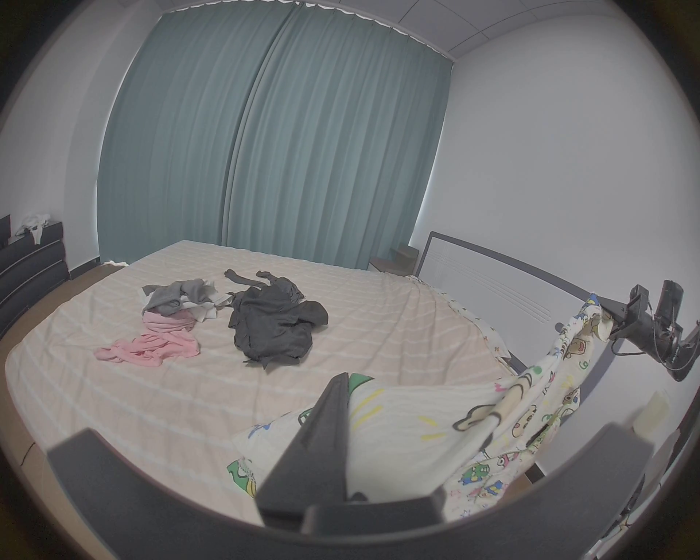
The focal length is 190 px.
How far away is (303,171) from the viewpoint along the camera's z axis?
53.47 inches

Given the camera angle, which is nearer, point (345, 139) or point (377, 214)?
point (345, 139)

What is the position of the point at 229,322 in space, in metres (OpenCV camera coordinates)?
(-0.393, 0.137, 0.547)

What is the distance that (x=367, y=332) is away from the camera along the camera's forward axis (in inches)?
27.90

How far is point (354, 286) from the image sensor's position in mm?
1137

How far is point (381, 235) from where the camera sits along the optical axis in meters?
1.824

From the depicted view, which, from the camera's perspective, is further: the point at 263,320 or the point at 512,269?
the point at 512,269

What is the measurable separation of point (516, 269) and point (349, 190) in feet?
4.338

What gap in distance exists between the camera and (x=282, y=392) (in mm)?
388

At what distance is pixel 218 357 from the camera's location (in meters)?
0.415

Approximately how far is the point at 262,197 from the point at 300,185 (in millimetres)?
323

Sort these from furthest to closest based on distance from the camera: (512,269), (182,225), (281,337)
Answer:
1. (182,225)
2. (512,269)
3. (281,337)

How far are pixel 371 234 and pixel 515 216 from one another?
1206mm

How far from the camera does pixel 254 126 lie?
111.9 centimetres

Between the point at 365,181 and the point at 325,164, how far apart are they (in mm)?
369

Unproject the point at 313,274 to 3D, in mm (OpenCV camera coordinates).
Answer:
(-220, -35, 1155)

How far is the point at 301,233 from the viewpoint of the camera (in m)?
1.577

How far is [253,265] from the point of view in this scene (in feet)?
3.417

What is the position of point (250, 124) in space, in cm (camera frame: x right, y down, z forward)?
(-76.4, -120.7, 109.0)

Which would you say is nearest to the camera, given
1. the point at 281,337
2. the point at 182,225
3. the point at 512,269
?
the point at 281,337

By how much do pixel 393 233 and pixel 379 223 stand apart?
179 millimetres

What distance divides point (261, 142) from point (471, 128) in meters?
1.669

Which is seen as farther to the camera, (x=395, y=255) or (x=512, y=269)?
(x=395, y=255)
